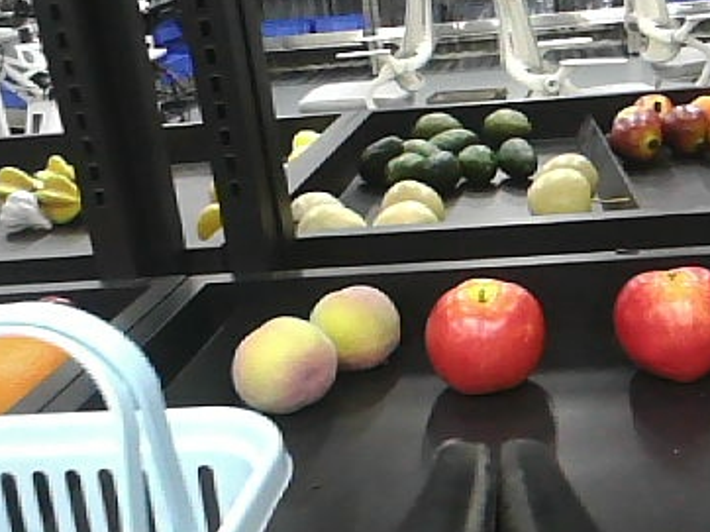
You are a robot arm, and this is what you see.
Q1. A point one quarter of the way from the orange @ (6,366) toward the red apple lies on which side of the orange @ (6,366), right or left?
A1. Right

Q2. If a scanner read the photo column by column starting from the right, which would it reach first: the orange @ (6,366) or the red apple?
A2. The red apple

